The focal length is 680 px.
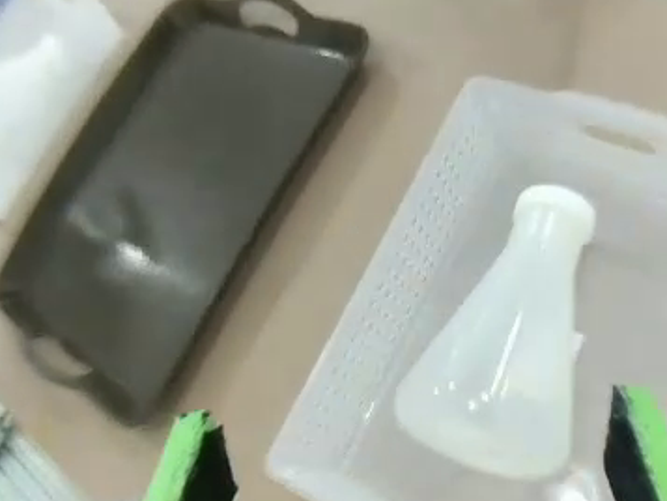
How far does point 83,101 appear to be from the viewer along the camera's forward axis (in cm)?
75.4

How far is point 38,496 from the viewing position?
74.7cm

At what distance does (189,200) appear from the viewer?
0.604m

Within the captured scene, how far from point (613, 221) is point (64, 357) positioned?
0.492 metres

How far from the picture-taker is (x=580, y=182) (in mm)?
454

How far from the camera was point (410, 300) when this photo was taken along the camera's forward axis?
458mm

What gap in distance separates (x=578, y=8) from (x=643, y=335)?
0.918ft

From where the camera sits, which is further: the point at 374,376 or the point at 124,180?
the point at 124,180

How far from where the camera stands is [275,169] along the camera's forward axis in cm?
57.4

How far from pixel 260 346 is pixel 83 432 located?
197mm

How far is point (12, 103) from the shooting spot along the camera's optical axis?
0.749 meters

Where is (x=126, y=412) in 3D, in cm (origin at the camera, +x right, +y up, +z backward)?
(-17.2, -13.1, -52.8)

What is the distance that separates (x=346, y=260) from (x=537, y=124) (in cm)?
17.6

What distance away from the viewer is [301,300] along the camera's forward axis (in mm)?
520

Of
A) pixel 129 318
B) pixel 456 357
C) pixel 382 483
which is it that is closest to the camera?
pixel 456 357

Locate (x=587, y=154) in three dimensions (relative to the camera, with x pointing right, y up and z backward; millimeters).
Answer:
(170, 66, -431)

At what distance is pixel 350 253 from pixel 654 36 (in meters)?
0.295

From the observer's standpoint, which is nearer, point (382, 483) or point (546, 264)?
point (546, 264)

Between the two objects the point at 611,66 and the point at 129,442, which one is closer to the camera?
the point at 611,66

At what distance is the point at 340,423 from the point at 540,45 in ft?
1.088

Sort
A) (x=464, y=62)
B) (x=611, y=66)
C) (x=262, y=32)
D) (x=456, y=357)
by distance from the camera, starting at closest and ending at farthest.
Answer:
(x=456, y=357) < (x=611, y=66) < (x=464, y=62) < (x=262, y=32)

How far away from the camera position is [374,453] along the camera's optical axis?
0.447m

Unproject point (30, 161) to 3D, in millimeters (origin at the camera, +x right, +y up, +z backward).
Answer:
(-356, 103, -737)
